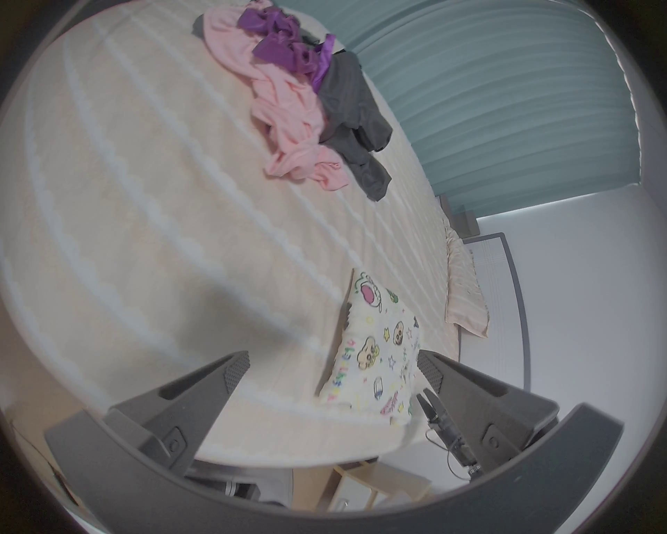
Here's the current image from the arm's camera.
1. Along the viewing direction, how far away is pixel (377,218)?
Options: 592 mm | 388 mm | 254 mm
388 mm
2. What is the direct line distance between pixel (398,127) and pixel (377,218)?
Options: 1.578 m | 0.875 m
0.875 m
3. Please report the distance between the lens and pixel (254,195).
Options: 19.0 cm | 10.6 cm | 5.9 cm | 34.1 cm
19.0 cm
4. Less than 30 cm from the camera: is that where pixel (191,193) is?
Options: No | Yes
Yes
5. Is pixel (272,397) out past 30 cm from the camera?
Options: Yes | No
No
